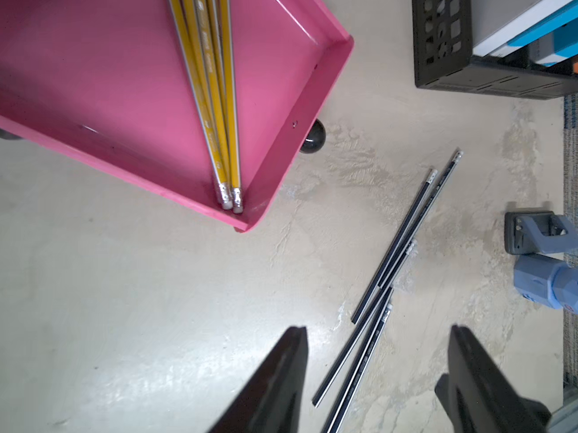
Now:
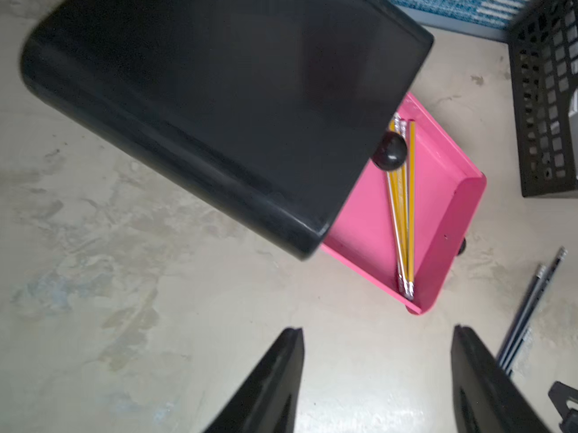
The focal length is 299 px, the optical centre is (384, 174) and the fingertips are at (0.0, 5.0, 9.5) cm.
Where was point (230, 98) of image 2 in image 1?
out of view
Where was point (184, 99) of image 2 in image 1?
out of view
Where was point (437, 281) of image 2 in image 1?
[273, 184]
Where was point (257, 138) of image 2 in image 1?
out of view
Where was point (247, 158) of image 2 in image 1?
out of view
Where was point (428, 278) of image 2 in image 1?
[265, 183]
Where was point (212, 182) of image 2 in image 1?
out of view
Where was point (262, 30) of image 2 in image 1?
out of view
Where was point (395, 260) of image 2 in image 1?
[208, 159]
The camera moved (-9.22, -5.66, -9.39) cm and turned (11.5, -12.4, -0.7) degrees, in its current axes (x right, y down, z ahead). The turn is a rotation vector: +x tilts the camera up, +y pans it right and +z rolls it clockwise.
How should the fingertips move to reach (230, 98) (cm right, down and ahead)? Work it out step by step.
Match in image 1: out of view, so can't triangulate
Estimated depth ≈ 17.6 cm
Right of the camera ≈ -9.0 cm
Down from the camera ≈ -4.2 cm
Offset = (right, down, depth) - fingertips = (-9.0, -4.2, 17.6) - (0.0, 5.0, 9.5) = (-9.0, -9.2, 8.1) cm
Between the fingers? no
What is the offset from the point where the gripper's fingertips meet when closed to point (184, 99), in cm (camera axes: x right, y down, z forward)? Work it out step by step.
Match in image 1: out of view, so can't triangulate
Estimated depth ≈ 17.1 cm
Right of the camera ≈ -11.4 cm
Down from the camera ≈ -4.0 cm
Offset = (right, down, depth) - fingertips = (-11.4, -4.0, 17.1) - (0.0, 5.0, 9.5) = (-11.4, -9.0, 7.6) cm
Between the fingers? no
